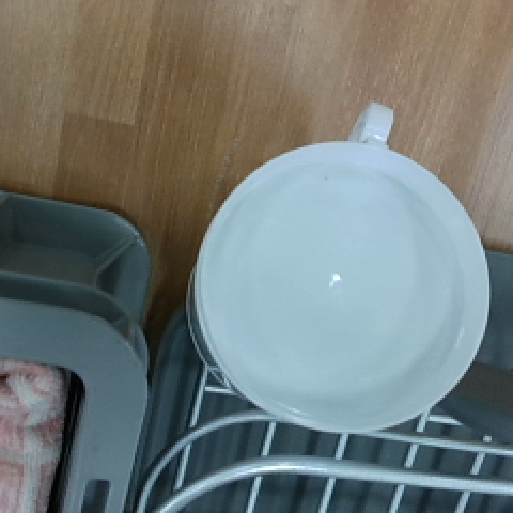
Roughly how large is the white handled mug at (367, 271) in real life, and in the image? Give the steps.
Physical size ≈ 6.8 cm
Edges: (216, 373), (463, 208)
Size in the image = √((463 − 216)² + (373 − 208)²) = 297 px
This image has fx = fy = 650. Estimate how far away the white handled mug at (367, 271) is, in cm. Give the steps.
Depth = focal length × physical size ÷ size in the image = 650 × 6.8 ÷ 297 = 14.9 cm
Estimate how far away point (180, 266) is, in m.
0.283
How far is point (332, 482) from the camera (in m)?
0.274
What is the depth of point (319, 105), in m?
0.271
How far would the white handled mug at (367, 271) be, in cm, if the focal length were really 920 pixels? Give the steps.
Depth = focal length × physical size ÷ size in the image = 920 × 6.8 ÷ 297 = 21.1 cm
